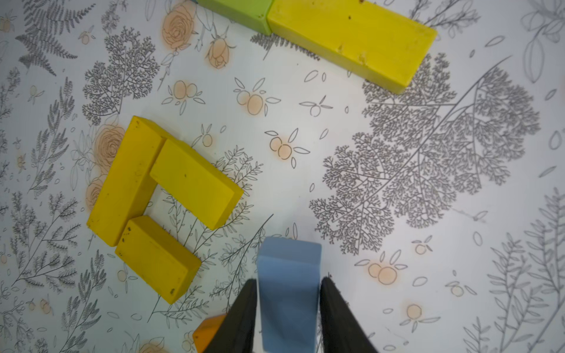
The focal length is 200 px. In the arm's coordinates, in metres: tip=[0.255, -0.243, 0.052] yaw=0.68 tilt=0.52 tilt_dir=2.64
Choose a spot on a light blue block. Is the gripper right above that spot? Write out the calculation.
Light blue block: at (288, 263)
Going straight down, the gripper lands at: (285, 287)
Gap right in the picture: about 0.005 m
Gap up in the picture: about 0.017 m
Picture right, in the arm's axes = (cos(yaw), sin(yaw)) = (cos(0.68), sin(0.68)) = (0.778, 0.629)
Picture up, in the arm's axes = (-sin(yaw), cos(yaw)) = (-0.629, 0.778)
Move = gap right * picture right + gap up * picture up = 0.005 * (0.778, 0.629) + 0.017 * (-0.629, 0.778) = (-0.007, 0.016) m
Goal = tip + move = (0.255, -0.243) + (-0.007, 0.016) = (0.248, -0.227) m
Length of the move = sqrt((-0.007)^2 + 0.016^2) = 0.017 m
Lined up (within 0.02 m)? 0.017 < 0.02, so yes
